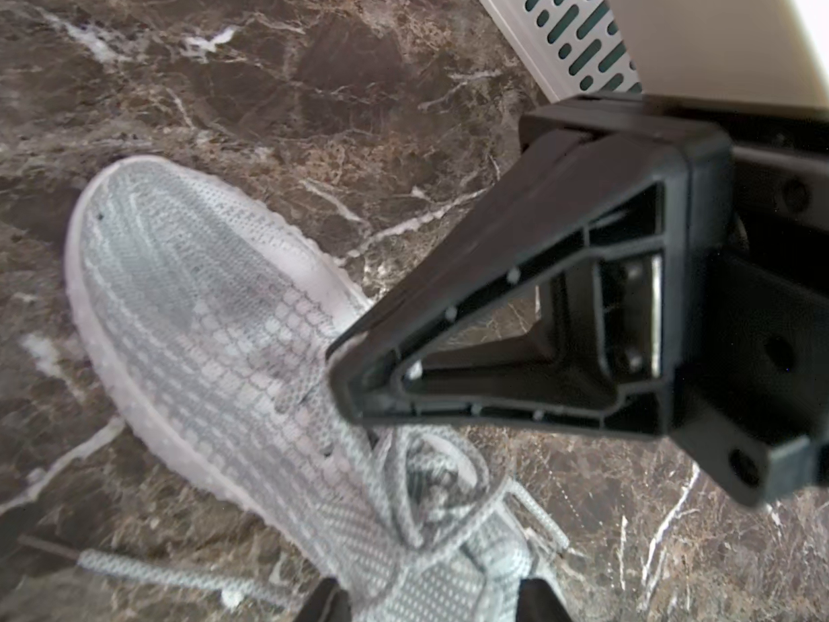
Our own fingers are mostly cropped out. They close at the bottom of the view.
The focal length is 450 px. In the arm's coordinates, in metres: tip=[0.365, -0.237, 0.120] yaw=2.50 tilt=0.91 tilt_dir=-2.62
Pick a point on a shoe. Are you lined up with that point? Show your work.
Shoe: pixel (213, 303)
Where the gripper would land if lowered vertically: (314, 561)
Gap right in the image ≈ -0.051 m
Gap up in the image ≈ 0.082 m
Image right, in the arm's axes = (cos(yaw), sin(yaw)) = (cos(2.50), sin(2.50)) = (-0.801, 0.598)
Image up, in the arm's axes = (-sin(yaw), cos(yaw)) = (-0.598, -0.801)
Move = gap right × image right + gap up × image up = -0.051 × (-0.801, 0.598) + 0.082 × (-0.598, -0.801) = (-0.008, -0.096) m
New position = tip + move = (0.365, -0.237) + (-0.008, -0.096) = (0.357, -0.333) m
Length of the move = √((-0.008)² + (-0.096)²) = 0.096 m
Lined up (within 0.02 m)? 0.096 ≥ 0.02, so no
